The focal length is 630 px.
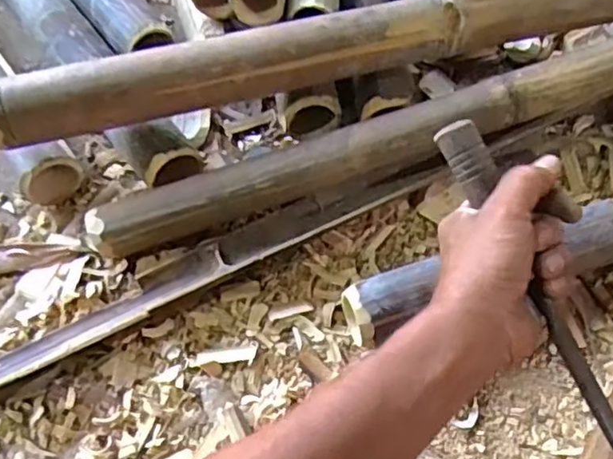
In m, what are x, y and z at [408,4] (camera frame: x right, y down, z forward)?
(0.087, -0.189, 0.548)

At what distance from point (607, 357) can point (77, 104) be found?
48.8cm

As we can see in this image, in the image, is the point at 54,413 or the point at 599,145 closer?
the point at 54,413

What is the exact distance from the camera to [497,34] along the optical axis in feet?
1.83

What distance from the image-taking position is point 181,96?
55.1 centimetres

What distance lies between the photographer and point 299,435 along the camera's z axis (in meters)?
0.30

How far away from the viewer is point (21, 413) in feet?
1.73

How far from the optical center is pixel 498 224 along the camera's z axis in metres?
0.36

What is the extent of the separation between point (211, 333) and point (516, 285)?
0.29 metres

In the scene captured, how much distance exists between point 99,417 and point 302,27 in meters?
0.36

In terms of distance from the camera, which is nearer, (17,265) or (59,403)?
(59,403)

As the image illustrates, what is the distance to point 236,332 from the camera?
0.55 m

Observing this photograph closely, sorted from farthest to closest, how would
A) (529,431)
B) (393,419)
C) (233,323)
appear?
1. (233,323)
2. (529,431)
3. (393,419)

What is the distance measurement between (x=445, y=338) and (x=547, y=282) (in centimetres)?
9.6

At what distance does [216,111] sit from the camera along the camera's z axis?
65.6cm

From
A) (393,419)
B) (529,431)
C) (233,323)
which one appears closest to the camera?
(393,419)

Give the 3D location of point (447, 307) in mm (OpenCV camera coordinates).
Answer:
(78, 43, 342)

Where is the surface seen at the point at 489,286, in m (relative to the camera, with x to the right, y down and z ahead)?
(0.102, 0.032, 0.342)

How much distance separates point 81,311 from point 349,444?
1.096ft

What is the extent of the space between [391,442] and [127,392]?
11.55 inches

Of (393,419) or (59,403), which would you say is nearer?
(393,419)

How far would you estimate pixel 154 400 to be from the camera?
1.713ft

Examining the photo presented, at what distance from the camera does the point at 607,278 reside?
550 mm
